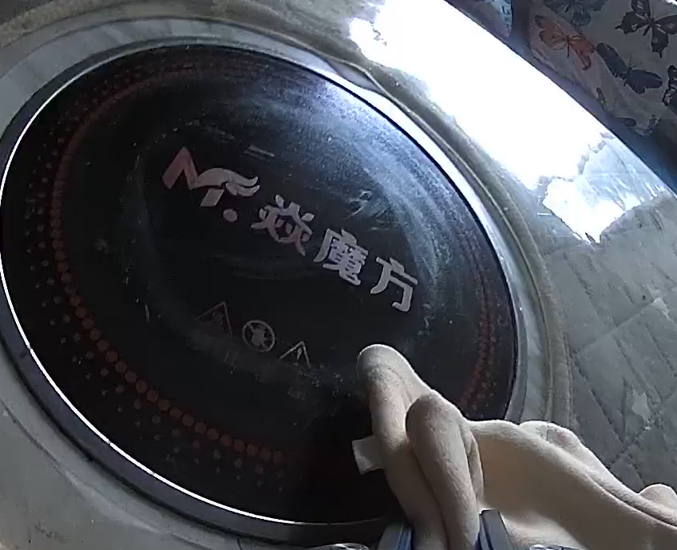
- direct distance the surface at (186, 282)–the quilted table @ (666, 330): 32.8 centimeters
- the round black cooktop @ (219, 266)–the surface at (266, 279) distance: 1.9 centimeters
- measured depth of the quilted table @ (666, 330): 36.9 centimeters
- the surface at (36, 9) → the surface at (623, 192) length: 45.6 centimeters
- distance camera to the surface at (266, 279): 21.9 centimeters
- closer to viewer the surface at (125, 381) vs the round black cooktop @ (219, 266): the surface at (125, 381)
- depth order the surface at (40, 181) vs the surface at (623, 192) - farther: the surface at (623, 192)
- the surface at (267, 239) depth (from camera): 23.0 centimeters
